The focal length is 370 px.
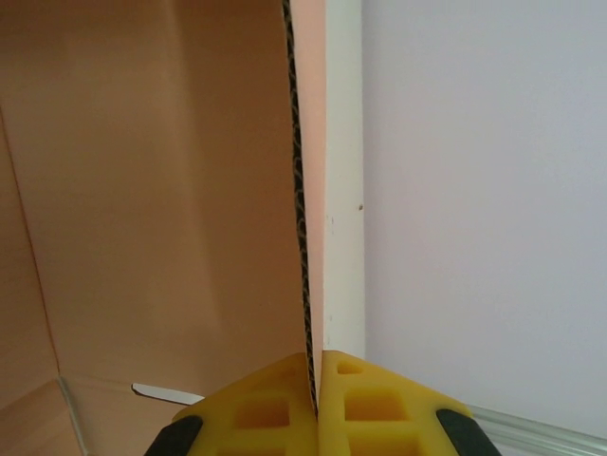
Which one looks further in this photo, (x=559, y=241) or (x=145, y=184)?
(x=559, y=241)

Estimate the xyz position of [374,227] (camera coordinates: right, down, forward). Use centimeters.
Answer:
(9.7, 0.0, 52.6)

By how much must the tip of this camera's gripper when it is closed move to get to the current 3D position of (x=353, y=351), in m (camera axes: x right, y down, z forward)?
(0.071, 0.151, 0.462)

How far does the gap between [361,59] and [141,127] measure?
0.403m

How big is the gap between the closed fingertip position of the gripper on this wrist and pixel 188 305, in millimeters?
48

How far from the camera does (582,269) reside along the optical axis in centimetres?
43.1

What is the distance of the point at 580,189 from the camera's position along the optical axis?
0.404 m

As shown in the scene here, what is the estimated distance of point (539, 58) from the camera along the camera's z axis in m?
0.378

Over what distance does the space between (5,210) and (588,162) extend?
1.603 feet

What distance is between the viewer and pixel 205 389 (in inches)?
4.93

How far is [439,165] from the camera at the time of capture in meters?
0.458

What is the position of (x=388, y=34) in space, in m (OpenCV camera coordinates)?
(0.097, -0.224, 0.429)

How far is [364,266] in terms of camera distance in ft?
1.833

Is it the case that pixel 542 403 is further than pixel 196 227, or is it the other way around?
pixel 542 403

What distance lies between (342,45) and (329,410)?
0.395 m

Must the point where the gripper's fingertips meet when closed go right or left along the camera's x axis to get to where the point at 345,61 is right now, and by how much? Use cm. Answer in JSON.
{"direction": "right", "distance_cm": 4.3}

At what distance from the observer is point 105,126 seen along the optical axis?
0.361ft

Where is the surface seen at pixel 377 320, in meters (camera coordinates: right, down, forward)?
(0.114, 0.146, 0.582)

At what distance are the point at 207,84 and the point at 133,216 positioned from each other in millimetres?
47

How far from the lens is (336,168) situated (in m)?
0.406

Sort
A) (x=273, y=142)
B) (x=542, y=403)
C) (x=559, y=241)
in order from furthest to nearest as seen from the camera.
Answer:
(x=542, y=403) → (x=559, y=241) → (x=273, y=142)

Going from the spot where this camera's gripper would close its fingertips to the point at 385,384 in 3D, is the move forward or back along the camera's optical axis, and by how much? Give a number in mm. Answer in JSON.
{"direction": "back", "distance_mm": 21}

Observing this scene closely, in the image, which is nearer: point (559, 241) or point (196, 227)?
point (196, 227)

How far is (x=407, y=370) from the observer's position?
59.3 centimetres

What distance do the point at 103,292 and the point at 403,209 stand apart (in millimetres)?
427

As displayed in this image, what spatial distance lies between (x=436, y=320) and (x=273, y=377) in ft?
1.677

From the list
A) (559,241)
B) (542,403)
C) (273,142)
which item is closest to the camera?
(273,142)
